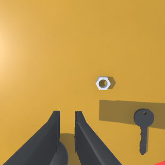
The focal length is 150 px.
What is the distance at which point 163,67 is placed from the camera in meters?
0.159

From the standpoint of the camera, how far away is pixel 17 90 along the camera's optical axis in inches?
6.26

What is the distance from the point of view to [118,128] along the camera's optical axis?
17.1 centimetres

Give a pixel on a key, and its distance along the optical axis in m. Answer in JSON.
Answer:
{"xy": [143, 125], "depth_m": 0.167}

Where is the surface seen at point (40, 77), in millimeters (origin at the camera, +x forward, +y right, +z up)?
(157, -44, 6)

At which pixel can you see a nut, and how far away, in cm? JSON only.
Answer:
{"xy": [105, 86], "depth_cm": 15.6}

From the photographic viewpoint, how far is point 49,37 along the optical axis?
149 millimetres

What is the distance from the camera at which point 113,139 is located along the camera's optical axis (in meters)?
0.173

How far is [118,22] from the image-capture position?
0.149m

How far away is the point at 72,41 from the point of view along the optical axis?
0.495 ft

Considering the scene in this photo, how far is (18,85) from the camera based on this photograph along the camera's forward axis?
0.158 meters

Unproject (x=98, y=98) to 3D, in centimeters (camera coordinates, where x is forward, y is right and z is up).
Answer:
(16.3, 1.7, -1.7)
